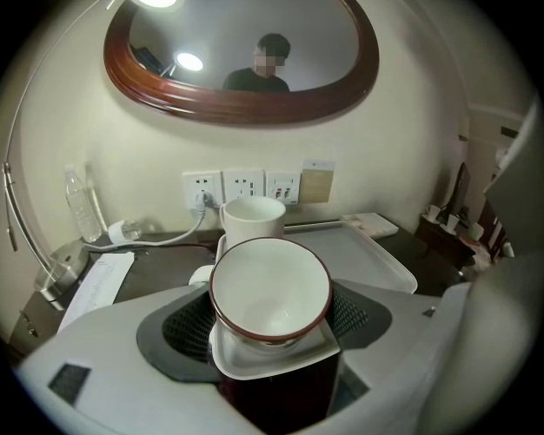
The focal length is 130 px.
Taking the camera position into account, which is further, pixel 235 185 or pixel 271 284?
pixel 235 185

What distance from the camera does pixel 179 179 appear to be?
0.832ft

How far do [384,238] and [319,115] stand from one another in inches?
14.54

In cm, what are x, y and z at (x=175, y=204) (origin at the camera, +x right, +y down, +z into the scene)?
(-23.5, -3.1, 27.4)

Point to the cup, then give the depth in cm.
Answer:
(270, 292), 9.6 cm

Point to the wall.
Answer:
[412, 153]

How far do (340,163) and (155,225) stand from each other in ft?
1.760

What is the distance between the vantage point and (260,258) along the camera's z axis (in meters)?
0.108

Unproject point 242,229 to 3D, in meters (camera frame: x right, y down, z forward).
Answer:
(-0.034, 0.014, 0.145)

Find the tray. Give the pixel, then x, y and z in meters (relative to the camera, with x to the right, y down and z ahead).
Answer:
(376, 256), at (0.220, 0.083, 0.228)

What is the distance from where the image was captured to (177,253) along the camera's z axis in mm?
223

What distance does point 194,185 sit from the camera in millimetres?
264

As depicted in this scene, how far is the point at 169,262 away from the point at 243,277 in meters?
0.201

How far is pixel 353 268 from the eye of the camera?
0.671ft

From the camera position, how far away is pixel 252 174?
289 millimetres

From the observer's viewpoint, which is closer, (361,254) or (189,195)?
(361,254)

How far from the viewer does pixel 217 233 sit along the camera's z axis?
309 mm

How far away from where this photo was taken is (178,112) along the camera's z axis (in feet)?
0.576

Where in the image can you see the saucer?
(273,365)

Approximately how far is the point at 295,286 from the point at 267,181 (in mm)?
251

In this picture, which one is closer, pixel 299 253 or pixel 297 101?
pixel 299 253
